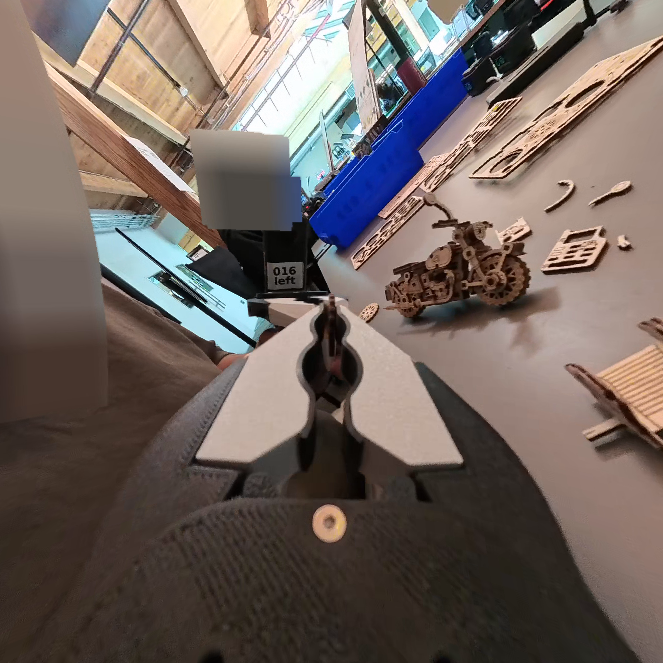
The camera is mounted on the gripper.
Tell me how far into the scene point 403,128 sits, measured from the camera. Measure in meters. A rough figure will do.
Roughly 0.61 m from the viewpoint.

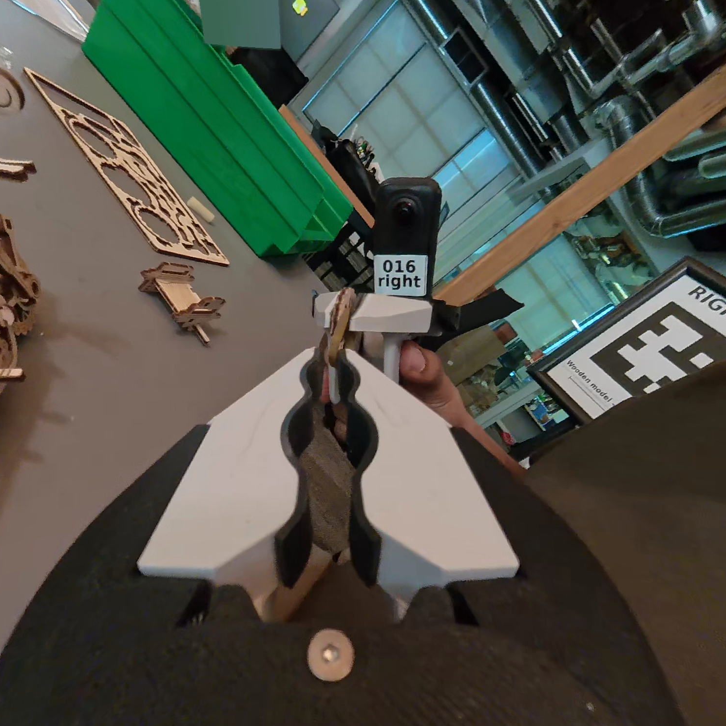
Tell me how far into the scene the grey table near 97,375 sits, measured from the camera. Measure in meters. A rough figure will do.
Roughly 0.16 m from the viewpoint.

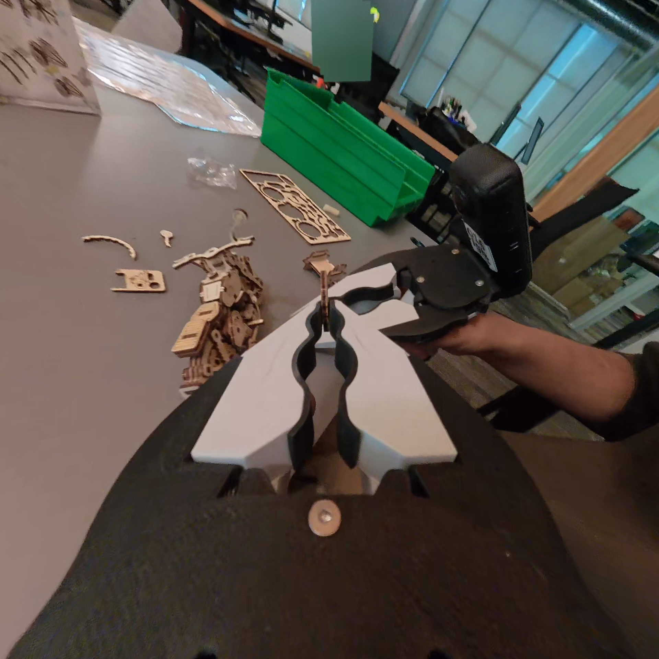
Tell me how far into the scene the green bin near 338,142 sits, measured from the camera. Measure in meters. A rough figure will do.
Roughly 0.43 m from the viewpoint.

